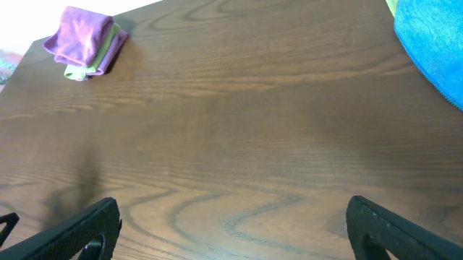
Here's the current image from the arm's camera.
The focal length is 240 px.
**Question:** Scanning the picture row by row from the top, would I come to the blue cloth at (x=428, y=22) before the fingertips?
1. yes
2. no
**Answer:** 1. yes

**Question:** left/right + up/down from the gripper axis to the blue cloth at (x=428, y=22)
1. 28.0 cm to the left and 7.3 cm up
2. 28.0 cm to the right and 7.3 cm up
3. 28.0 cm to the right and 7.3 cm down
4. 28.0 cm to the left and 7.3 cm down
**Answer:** 2. 28.0 cm to the right and 7.3 cm up

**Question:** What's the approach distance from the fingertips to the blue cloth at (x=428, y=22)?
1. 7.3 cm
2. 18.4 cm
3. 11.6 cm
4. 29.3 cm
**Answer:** 4. 29.3 cm

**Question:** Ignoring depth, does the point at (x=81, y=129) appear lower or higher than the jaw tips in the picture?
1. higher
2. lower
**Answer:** 1. higher

